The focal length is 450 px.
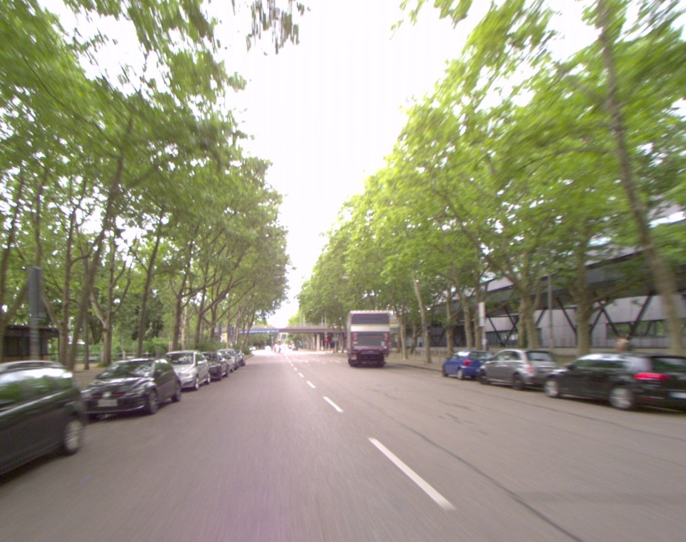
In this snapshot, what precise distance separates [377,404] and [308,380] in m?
8.43

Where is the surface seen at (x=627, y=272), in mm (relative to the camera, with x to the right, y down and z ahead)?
(16458, 384, 30115)

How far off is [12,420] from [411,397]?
11.1 meters

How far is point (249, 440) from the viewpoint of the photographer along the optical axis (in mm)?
7520

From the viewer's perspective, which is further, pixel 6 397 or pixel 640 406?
pixel 640 406

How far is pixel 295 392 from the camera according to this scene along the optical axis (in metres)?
15.0

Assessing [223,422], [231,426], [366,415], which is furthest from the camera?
[366,415]

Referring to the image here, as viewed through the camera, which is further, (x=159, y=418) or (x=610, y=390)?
(x=610, y=390)

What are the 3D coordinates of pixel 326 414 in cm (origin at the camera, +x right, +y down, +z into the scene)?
(-42, 337, 1031)

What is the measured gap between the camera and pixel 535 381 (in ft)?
52.3

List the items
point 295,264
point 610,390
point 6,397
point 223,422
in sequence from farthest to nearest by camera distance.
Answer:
point 295,264
point 610,390
point 223,422
point 6,397

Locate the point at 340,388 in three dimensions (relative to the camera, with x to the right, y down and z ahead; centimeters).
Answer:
(-20, 433, 1631)

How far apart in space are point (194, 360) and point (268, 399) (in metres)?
5.56

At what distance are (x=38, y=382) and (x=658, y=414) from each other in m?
13.6

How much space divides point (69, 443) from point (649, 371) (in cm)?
1231

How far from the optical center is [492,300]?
47.1 meters

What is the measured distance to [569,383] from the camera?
43.7 feet

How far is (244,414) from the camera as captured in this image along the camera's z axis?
10442 millimetres

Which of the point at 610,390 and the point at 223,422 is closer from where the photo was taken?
the point at 223,422

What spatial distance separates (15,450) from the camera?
470 centimetres

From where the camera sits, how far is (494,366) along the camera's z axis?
1796 centimetres

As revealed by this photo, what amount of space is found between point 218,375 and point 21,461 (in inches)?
639

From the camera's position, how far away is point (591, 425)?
9530mm
